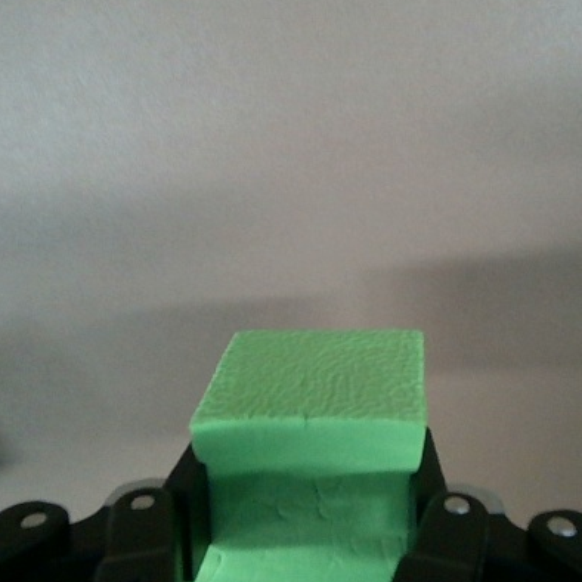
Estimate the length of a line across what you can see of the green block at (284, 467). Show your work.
Actual size ≈ 4.8 cm
Opposite edges: (209, 467), (417, 467)
Size in pixels = 417 − 209 = 208 px
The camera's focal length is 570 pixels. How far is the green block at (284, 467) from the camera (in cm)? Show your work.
Distance from the camera = focal length × actual size / size in pixels = 570 × 4.8 / 208 = 13.2 cm
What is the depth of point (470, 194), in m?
0.270
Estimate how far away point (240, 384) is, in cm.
14.6
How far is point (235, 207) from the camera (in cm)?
27.7
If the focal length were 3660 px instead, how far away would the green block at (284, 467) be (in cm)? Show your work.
Distance from the camera = focal length × actual size / size in pixels = 3660 × 4.8 / 208 = 84.5 cm
